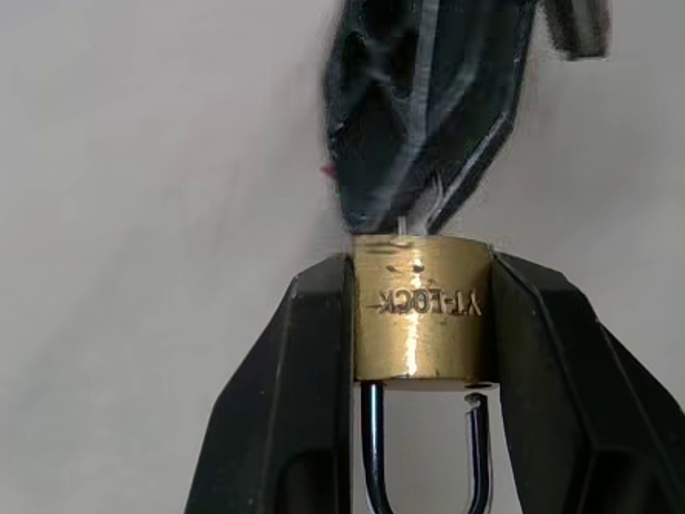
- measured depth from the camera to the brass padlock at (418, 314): 3 in
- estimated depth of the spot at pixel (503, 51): 4 in
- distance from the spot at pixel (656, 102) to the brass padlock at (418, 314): 6 in
